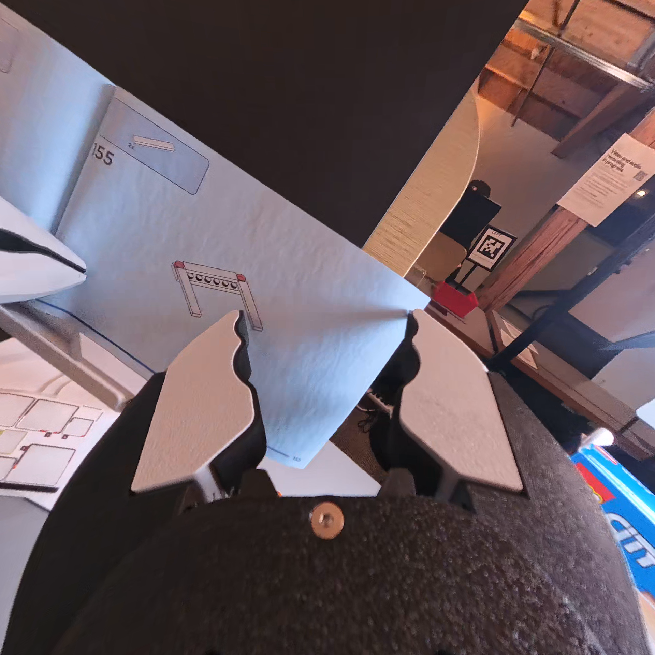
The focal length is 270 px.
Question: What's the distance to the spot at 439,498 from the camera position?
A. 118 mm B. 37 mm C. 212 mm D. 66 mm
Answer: D

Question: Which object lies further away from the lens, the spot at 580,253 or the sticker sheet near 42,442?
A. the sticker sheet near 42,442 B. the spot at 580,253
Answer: B

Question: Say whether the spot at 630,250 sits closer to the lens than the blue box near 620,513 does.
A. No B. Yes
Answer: A

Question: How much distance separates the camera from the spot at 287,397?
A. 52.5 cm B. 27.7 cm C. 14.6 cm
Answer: C

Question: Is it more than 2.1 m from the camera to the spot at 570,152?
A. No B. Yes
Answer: B

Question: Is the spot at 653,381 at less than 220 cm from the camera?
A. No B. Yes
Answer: A

